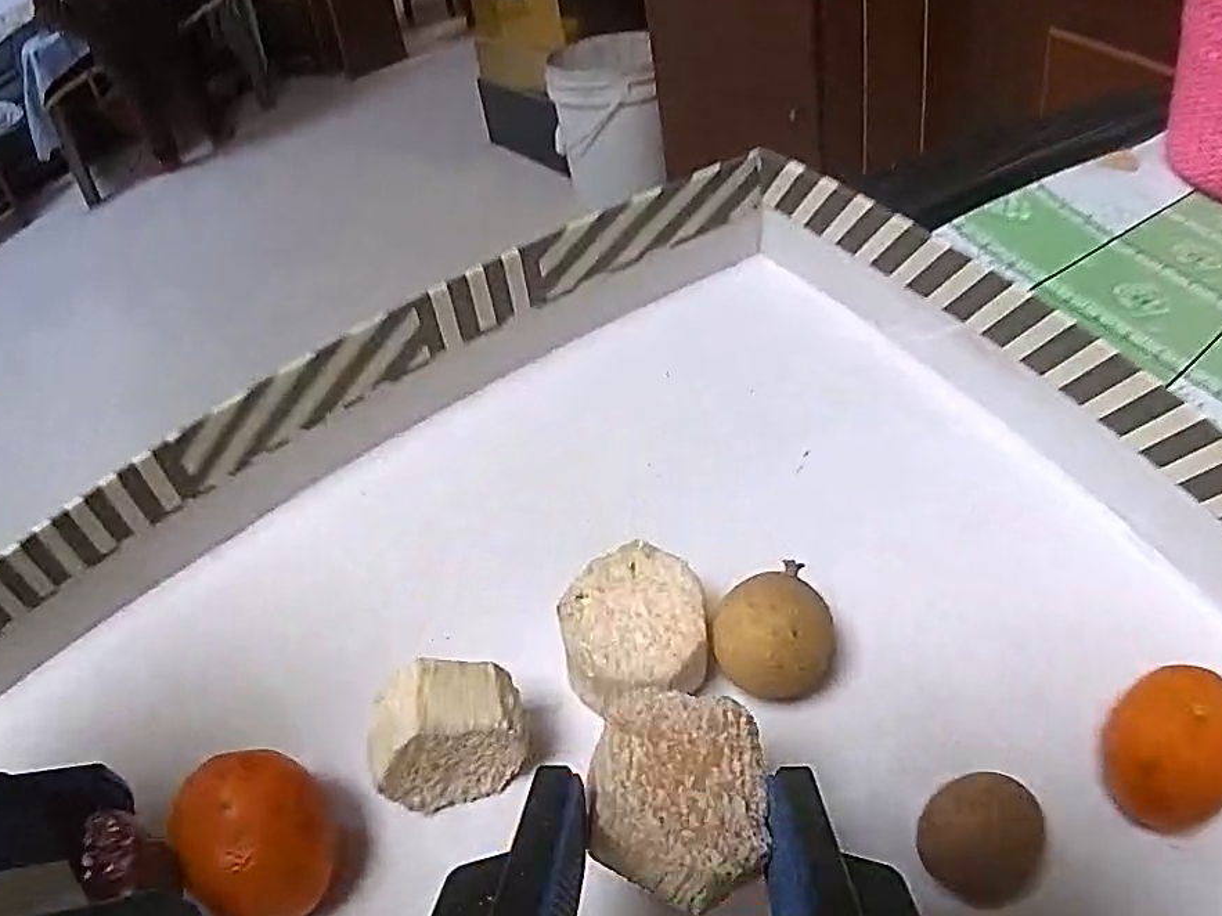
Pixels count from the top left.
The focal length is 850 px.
If the white tray located at (923, 508) swapped spots with whatever lies at the centre of the frame, would the centre item head left or right?
right
Would sliding the tan longan located at (771, 635) leftward in the image start closing the horizontal gap to the browner longan located at (979, 840)?
no
Would panning the wrist camera slightly left bring the browner longan located at (979, 840) nearer the image centre?
no
Panning which way, left or right, would bring the white tray located at (923, 508) through the centre of the view before it exits?
right
